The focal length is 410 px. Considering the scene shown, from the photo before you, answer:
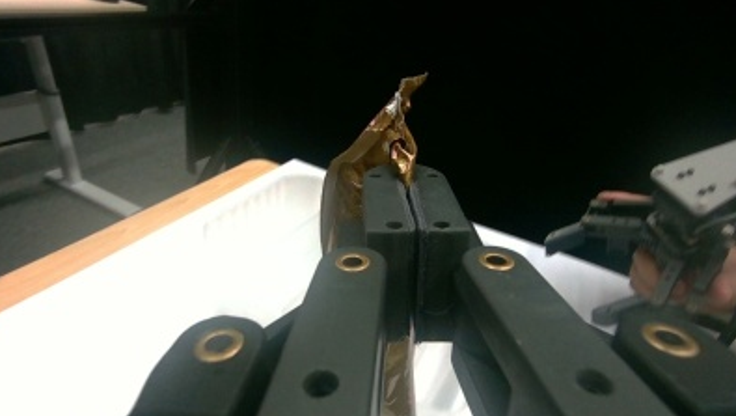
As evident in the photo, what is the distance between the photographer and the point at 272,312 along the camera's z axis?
32.5 centimetres

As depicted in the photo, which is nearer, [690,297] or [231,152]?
[690,297]

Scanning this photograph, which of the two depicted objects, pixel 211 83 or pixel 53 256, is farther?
pixel 211 83

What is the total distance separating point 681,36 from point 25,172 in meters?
2.13

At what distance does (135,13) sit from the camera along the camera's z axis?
101.2 centimetres

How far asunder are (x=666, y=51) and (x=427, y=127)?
1.776 ft

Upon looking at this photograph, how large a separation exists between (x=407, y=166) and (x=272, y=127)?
55.77 inches

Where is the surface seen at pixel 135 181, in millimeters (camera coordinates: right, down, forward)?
(-947, -106, 1655)

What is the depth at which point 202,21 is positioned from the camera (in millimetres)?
1266

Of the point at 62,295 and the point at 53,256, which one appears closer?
the point at 62,295

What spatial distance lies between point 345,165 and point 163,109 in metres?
2.56

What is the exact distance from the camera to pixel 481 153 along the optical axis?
1.05 m

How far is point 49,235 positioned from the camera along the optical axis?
51.51 inches

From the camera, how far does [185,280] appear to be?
38.3 centimetres

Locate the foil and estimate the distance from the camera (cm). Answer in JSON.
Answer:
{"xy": [381, 142], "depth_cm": 12.0}

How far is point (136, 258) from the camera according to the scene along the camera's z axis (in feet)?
1.31

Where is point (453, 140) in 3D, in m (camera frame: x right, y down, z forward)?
(0.229, -0.179, 1.078)

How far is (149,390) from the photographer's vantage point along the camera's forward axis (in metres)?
0.05
